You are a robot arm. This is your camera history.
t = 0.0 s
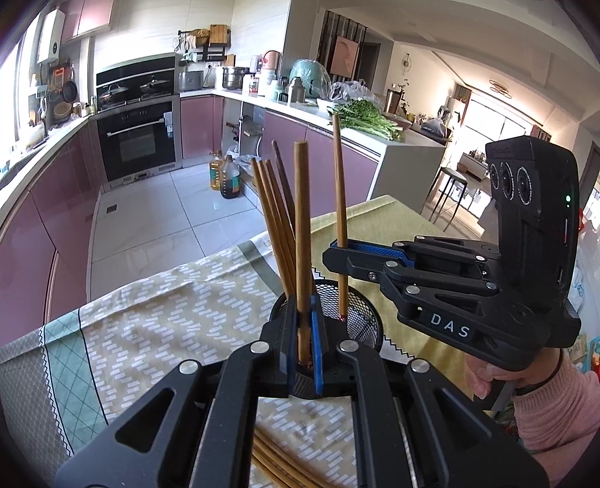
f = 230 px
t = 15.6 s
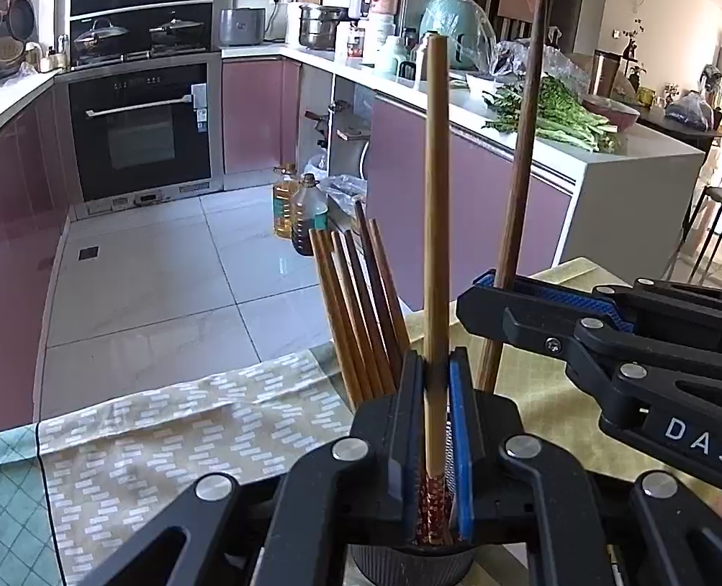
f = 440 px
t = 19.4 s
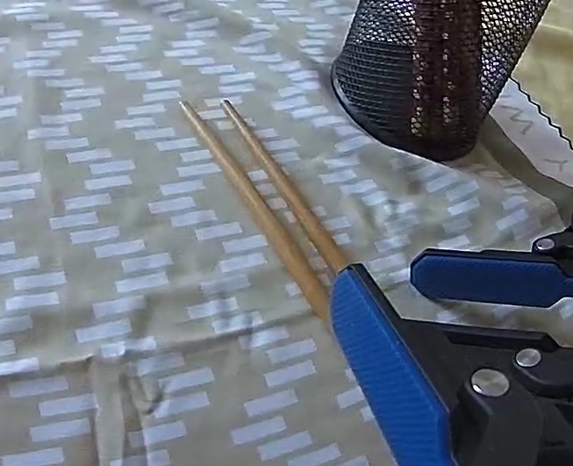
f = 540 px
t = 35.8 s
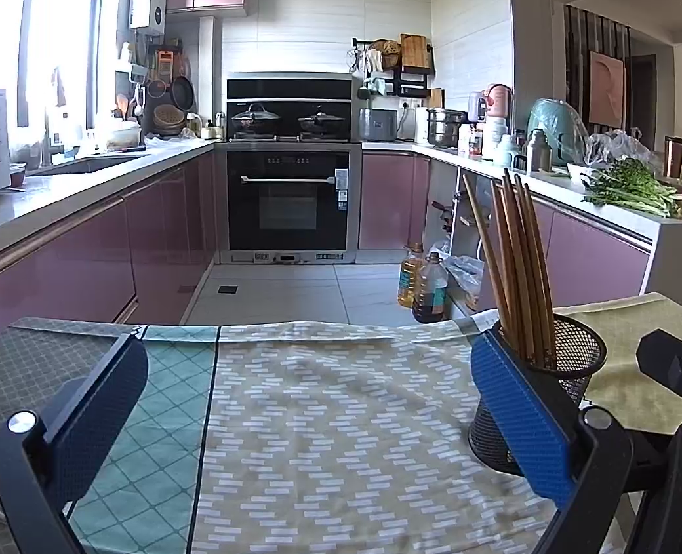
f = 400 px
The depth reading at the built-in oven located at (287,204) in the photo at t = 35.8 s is 2.40 m.
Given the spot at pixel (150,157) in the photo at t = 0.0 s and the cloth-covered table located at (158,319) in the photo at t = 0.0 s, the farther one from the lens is the spot at pixel (150,157) in the photo at t = 0.0 s.
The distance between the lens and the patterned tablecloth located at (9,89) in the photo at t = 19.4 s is 0.19 m.
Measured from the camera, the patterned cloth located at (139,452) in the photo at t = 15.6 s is 0.29 m away.
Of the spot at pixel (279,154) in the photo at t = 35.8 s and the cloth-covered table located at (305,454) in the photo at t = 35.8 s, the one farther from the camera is the spot at pixel (279,154) in the photo at t = 35.8 s.
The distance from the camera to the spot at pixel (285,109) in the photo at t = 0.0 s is 0.99 m.
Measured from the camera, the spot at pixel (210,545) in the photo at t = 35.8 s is 0.19 m away.
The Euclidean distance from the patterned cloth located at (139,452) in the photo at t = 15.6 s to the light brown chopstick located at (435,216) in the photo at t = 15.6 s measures 0.30 m.
